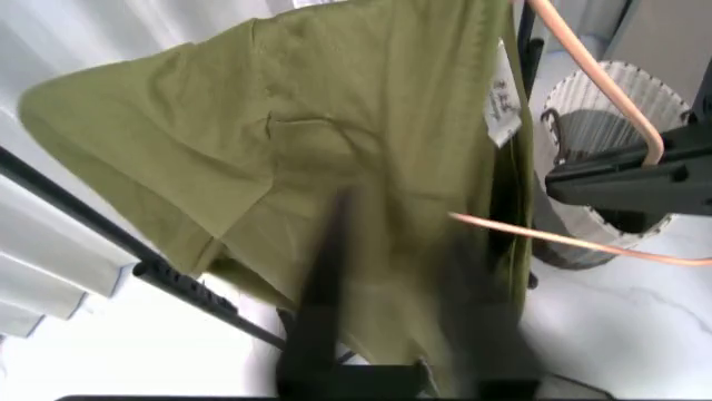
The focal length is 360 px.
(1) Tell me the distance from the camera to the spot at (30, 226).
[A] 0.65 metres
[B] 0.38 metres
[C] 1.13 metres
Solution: C
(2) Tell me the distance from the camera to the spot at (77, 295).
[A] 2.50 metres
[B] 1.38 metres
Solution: B
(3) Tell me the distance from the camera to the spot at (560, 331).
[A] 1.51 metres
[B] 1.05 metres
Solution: B
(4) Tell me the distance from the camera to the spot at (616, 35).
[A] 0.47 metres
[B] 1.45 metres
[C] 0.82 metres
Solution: B
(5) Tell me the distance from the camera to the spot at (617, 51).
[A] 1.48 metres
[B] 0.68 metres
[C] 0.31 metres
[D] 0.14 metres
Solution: A
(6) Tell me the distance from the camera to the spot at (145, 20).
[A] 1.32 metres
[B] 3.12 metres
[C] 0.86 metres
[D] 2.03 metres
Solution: C
